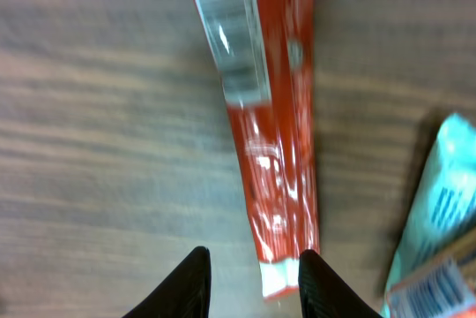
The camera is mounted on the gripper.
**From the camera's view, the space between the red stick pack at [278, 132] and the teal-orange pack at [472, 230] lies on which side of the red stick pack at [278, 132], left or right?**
right

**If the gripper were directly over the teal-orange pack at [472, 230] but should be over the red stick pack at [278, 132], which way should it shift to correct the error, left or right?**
left

